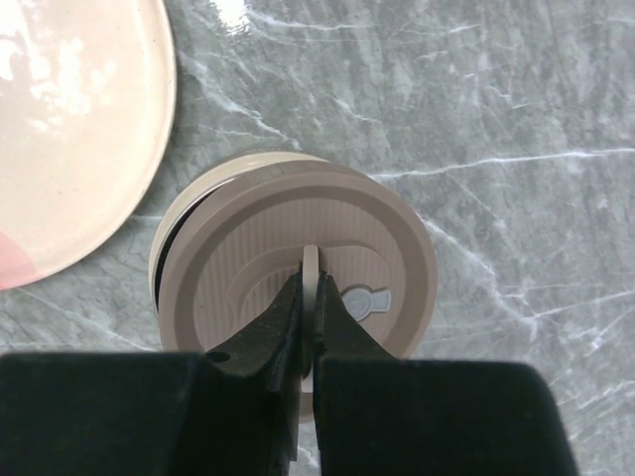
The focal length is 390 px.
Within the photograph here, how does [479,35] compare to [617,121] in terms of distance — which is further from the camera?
[617,121]

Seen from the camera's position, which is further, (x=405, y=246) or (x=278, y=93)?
(x=278, y=93)

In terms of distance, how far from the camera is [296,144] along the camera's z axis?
209 millimetres

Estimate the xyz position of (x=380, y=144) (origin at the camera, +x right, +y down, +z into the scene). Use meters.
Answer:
(0.031, -0.051, 0.219)

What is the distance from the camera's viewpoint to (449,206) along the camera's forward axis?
9.48 inches

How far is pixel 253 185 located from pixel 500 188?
17.3 centimetres

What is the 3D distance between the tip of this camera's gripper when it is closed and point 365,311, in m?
0.032

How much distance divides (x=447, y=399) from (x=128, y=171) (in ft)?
0.623

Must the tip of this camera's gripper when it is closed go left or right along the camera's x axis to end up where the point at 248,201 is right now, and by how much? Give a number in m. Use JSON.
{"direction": "left", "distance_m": 0.022}

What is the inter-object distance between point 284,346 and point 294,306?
0.026 m

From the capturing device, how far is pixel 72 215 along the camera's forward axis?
0.187 m

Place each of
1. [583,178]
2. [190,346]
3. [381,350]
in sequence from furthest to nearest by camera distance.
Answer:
[583,178] → [190,346] → [381,350]

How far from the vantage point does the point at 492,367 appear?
0.110 feet

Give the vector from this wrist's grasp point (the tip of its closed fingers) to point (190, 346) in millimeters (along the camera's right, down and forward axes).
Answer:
(-49, 27, 8)

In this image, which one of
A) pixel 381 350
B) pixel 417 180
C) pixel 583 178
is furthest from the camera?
pixel 583 178

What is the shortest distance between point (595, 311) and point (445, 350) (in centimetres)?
12.7

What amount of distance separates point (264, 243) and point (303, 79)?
97 millimetres

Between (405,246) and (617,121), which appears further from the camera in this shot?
(617,121)

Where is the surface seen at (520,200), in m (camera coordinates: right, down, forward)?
(0.126, -0.023, 0.251)

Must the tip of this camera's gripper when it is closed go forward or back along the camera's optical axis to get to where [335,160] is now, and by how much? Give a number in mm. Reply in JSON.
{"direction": "forward", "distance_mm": 67}

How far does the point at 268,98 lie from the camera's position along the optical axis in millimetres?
198

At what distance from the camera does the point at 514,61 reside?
22.0 centimetres

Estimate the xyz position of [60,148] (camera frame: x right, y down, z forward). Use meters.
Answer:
(-0.122, -0.040, 0.178)

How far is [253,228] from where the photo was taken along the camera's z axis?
146mm

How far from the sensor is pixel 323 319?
98 millimetres

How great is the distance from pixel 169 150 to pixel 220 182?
0.190ft

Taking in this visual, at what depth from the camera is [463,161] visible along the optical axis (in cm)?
23.3
